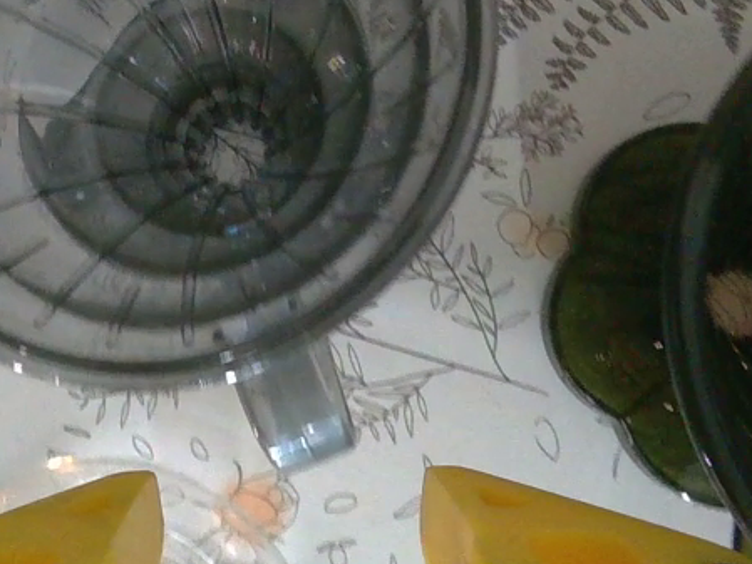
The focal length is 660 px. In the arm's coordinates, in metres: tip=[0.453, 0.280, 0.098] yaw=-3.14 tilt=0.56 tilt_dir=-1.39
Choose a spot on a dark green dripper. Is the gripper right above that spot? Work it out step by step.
Dark green dripper: at (731, 320)
Going straight down, the gripper lands at: (320, 423)
Error right in the picture ~ 0.103 m
Error up in the picture ~ 0.024 m
Picture right, in the arm's axes = (cos(yaw), sin(yaw)) = (cos(-3.14), sin(-3.14)) = (-1.000, -0.002)
Picture up, in the arm's axes = (-sin(yaw), cos(yaw)) = (0.002, -1.000)
Move = error right * picture right + error up * picture up = 0.103 * (-1.000, -0.002) + 0.024 * (0.002, -1.000) = (-0.103, -0.024) m
Target = tip + move = (0.453, 0.280) + (-0.103, -0.024) = (0.350, 0.256) m
Length of the move = sqrt((-0.103)**2 + (-0.024)**2) = 0.106 m
Lined up (within 0.02 m)? 0.106 >= 0.02, so no
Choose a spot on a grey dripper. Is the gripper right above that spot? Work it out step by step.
Grey dripper: at (180, 101)
Going straight down, the gripper lands at: (320, 423)
Error right in the picture ~ -0.032 m
Error up in the picture ~ 0.081 m
Picture right, in the arm's axes = (cos(yaw), sin(yaw)) = (cos(-3.14), sin(-3.14)) = (-1.000, -0.002)
Picture up, in the arm's axes = (-sin(yaw), cos(yaw)) = (0.002, -1.000)
Move = error right * picture right + error up * picture up = -0.032 * (-1.000, -0.002) + 0.081 * (0.002, -1.000) = (0.032, -0.081) m
Target = tip + move = (0.453, 0.280) + (0.032, -0.081) = (0.485, 0.199) m
Length of the move = sqrt(0.032**2 + (-0.081)**2) = 0.087 m
Lined up (within 0.02 m)? 0.087 >= 0.02, so no
